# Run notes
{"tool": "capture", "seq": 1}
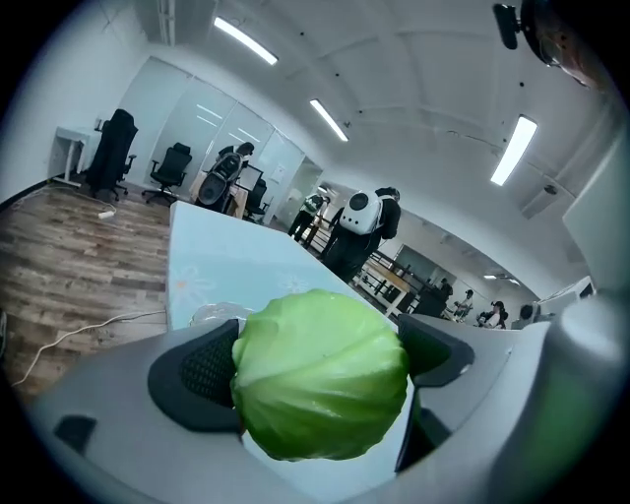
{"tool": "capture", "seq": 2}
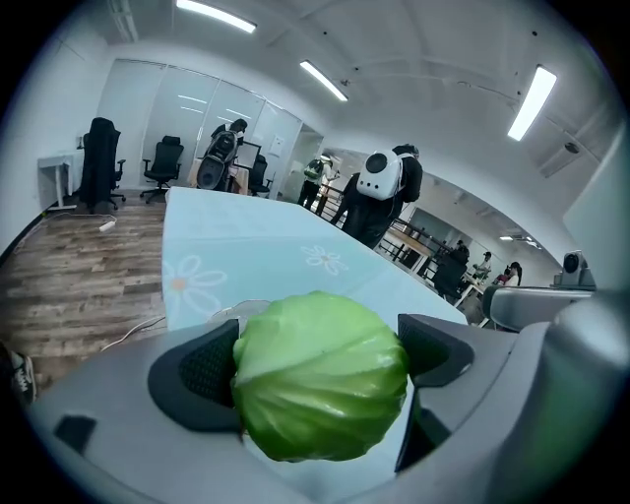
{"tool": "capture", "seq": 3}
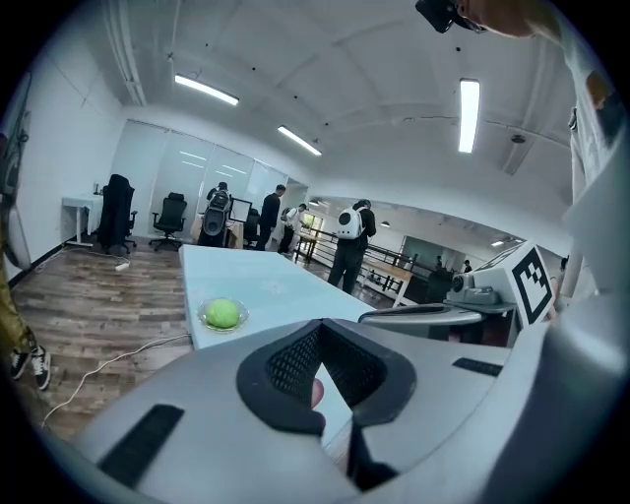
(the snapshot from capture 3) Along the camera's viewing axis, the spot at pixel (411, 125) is 2.20 metres out.
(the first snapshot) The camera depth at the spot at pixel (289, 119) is 2.94 metres.
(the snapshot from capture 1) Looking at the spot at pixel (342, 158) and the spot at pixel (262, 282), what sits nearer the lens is the spot at pixel (262, 282).
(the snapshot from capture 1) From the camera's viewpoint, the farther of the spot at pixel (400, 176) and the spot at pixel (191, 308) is the spot at pixel (400, 176).
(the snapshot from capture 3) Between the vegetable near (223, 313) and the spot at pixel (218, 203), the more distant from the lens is the spot at pixel (218, 203).
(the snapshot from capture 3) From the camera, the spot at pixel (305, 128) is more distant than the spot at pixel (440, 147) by 0.98 metres.
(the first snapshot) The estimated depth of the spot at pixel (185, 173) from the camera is 1.94 metres.
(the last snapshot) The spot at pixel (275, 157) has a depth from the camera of 3.71 metres.
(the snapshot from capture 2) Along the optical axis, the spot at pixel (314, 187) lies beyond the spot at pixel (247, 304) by 2.91 metres.
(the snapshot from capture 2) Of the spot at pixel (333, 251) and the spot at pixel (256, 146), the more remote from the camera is the spot at pixel (256, 146).
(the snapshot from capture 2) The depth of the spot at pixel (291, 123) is 3.01 metres.
